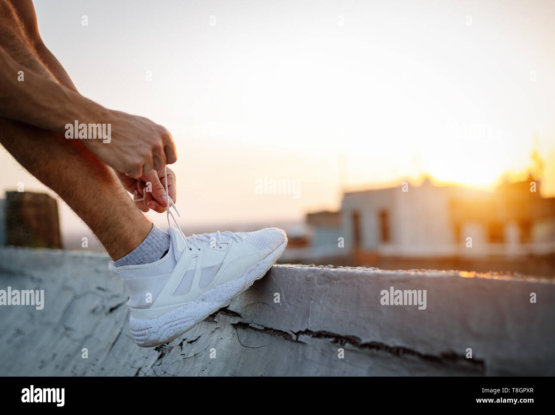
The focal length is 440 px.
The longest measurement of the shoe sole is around 282 mm.
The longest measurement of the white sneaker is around 285 mm.
